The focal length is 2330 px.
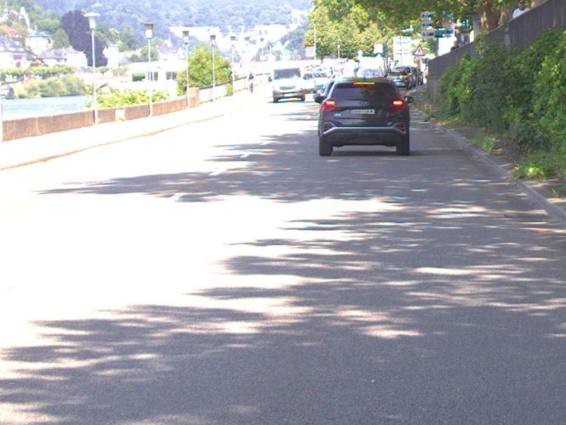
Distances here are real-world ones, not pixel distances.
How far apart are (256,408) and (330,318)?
3.20 metres

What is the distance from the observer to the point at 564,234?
1939 centimetres

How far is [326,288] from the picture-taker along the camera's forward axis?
48.3ft

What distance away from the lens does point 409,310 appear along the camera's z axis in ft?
43.8

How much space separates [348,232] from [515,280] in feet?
15.1

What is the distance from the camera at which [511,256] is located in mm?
17045

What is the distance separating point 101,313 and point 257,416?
388 cm

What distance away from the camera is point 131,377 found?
10.8m

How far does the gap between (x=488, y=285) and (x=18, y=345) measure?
13.0ft

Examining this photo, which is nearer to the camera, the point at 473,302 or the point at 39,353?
the point at 39,353

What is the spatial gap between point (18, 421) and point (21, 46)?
53.9 metres

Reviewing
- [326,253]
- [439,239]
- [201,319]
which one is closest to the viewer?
[201,319]

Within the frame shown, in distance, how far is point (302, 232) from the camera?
19.9 m

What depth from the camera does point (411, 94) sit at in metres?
44.4

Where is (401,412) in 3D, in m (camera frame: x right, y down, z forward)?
(0.49, 0.83, 9.74)

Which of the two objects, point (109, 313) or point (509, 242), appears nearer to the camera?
point (109, 313)

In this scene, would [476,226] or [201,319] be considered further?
[476,226]

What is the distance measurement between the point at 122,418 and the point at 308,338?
2610 millimetres

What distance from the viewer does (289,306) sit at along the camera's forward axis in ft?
44.8

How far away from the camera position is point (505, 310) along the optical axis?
13.4 meters

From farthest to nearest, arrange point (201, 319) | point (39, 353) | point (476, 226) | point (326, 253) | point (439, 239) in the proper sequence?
point (476, 226)
point (439, 239)
point (326, 253)
point (201, 319)
point (39, 353)

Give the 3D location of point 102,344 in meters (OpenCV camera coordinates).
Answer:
(-0.91, 0.66, 11.94)

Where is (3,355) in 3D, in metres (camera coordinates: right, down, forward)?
(-1.37, 0.69, 11.58)
